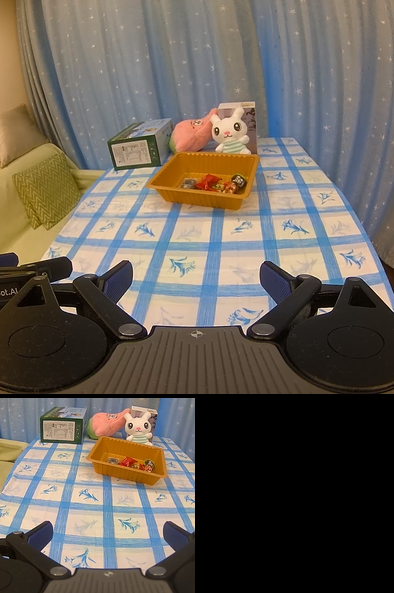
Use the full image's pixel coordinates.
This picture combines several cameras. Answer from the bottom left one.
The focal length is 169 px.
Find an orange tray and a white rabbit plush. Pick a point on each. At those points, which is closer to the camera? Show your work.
Orange tray: at (108, 471), depth ~ 58.0 cm
White rabbit plush: at (138, 427), depth ~ 73.5 cm
Depths: 58.0 < 73.5
Closer to the camera: orange tray
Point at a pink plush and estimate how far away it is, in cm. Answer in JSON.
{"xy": [108, 423], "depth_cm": 80.2}
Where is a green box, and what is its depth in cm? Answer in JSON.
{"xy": [62, 427], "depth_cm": 72.5}
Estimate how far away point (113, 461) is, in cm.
63.3
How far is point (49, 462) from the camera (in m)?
0.623
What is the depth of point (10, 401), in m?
1.092
